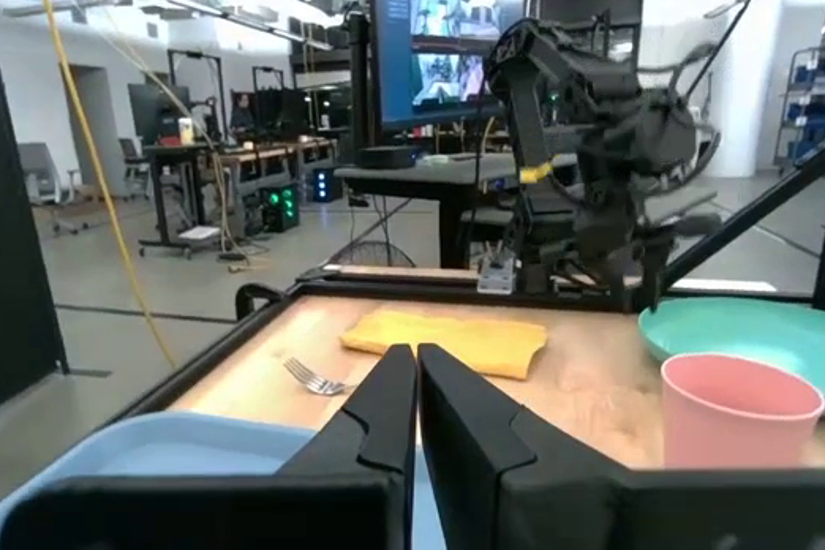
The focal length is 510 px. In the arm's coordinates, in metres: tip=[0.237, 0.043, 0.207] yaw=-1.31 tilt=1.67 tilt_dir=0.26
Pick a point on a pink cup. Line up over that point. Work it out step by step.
Pink cup: at (738, 421)
Where the gripper would land: below the image
Error right in the image ≈ 0.198 m
Error up in the image ≈ 0.156 m
Image right, in the arm's axes = (cos(yaw), sin(yaw)) = (cos(-1.31), sin(-1.31)) = (0.258, -0.966)
Image up, in the arm's axes = (-sin(yaw), cos(yaw)) = (0.966, 0.258)
Move = error right × image right + error up × image up = 0.198 × (0.258, -0.966) + 0.156 × (0.966, 0.258) = (0.202, -0.151) m
Goal = tip + move = (0.237, 0.043) + (0.202, -0.151) = (0.439, -0.108) m
Distance to move = √(0.202² + (-0.151)²) = 0.252 m
Lined up to begin with (within 0.02 m)? 0.252 ≥ 0.02, so no
